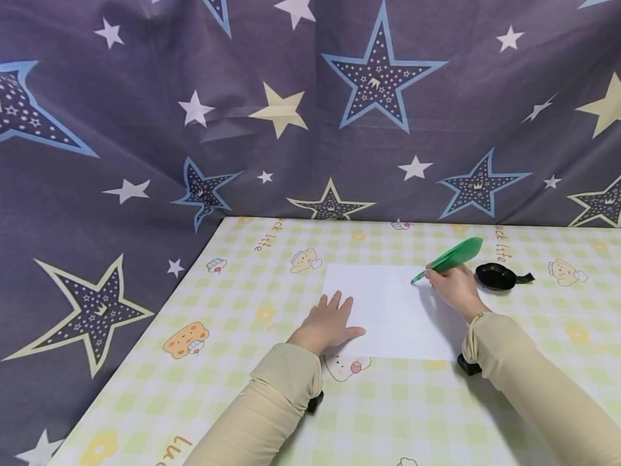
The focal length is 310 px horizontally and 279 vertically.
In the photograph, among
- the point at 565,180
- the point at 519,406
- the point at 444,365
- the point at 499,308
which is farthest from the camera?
the point at 565,180

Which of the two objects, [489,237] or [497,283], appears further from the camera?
[489,237]

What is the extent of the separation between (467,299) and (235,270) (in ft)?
1.46

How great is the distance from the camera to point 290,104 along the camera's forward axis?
1.968 feet

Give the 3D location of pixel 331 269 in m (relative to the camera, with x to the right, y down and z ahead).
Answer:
(0.043, 0.081, 0.633)

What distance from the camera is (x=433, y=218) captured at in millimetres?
715

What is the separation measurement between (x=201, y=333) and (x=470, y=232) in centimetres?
58.3

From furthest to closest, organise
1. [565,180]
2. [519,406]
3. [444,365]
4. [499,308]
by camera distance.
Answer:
[565,180] → [499,308] → [444,365] → [519,406]

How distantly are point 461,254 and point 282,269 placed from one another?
0.35 metres

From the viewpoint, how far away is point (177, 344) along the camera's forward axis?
54.0 centimetres

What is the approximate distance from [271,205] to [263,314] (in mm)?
309

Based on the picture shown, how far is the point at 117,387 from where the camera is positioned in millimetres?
495

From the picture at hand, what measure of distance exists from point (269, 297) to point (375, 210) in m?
0.31

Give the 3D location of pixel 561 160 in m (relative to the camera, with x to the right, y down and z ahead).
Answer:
(0.501, -0.161, 0.569)

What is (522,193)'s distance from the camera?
62.7cm

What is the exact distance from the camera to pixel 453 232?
677mm

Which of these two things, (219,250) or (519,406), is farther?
(219,250)

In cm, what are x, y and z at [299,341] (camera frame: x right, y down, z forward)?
(-1.3, 15.3, 40.7)

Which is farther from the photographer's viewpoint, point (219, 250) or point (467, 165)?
point (219, 250)

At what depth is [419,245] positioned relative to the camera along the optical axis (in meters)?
0.66

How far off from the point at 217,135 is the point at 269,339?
420mm

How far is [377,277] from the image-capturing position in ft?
1.96

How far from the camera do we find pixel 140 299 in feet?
1.87
